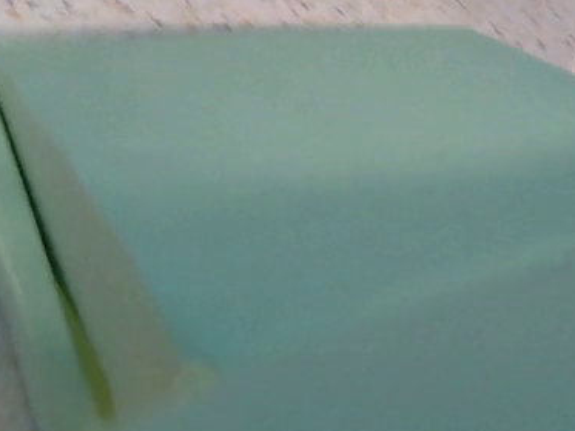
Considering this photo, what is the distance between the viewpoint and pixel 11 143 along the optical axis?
142mm

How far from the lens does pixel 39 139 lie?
13.3 centimetres

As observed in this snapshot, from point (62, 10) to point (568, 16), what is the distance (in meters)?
0.237

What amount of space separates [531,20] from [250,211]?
225mm

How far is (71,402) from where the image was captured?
11.2 centimetres

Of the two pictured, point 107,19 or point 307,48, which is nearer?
point 107,19

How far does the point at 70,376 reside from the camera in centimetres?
11.3

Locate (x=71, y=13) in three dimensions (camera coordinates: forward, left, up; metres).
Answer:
(0.186, 0.064, 0.060)

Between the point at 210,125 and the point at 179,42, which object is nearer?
the point at 210,125

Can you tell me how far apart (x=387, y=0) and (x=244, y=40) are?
0.075 m

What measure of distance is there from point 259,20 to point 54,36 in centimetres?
6.9

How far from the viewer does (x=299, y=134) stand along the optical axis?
0.493ft

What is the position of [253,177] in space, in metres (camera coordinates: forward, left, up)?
(0.128, 0.007, 0.008)

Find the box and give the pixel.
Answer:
[392,285]

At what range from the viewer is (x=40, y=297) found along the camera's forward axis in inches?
4.72

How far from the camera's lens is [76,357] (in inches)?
4.50

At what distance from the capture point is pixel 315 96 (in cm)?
17.3
